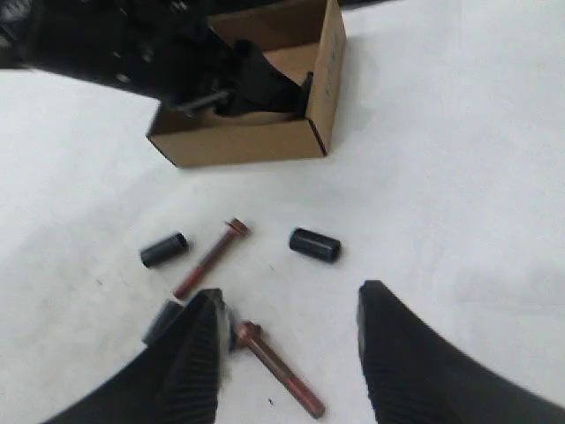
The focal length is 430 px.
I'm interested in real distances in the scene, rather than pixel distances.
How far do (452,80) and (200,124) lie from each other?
0.23 meters

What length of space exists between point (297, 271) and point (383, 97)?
0.576 feet

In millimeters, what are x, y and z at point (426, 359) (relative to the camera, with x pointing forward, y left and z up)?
(83, -27, -31)

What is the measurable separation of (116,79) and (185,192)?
0.18m

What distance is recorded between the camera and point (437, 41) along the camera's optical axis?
1.290 ft

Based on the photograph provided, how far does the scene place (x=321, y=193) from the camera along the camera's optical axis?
1.174 feet

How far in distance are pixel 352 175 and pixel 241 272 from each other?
0.396 ft

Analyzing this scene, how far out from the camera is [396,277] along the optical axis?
0.29m

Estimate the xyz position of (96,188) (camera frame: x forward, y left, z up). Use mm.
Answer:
(502, 216, 6)

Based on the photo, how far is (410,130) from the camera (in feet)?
1.15

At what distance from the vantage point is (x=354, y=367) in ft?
0.89

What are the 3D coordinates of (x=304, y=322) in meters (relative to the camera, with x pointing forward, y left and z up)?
(0.302, -0.014, -0.090)

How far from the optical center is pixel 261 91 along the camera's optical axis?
33.7 cm

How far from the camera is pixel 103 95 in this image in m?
0.62

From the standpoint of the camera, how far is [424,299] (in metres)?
0.27

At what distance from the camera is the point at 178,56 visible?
0.29m

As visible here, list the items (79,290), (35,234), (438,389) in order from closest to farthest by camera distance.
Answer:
(438,389) < (79,290) < (35,234)

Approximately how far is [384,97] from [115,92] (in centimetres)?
40.0

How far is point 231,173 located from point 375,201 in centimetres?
15.2

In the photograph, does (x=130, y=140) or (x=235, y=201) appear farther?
(x=130, y=140)

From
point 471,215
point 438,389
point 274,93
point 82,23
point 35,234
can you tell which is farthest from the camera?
point 35,234

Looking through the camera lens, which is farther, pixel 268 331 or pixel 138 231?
pixel 138 231

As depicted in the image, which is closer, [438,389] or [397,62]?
[438,389]
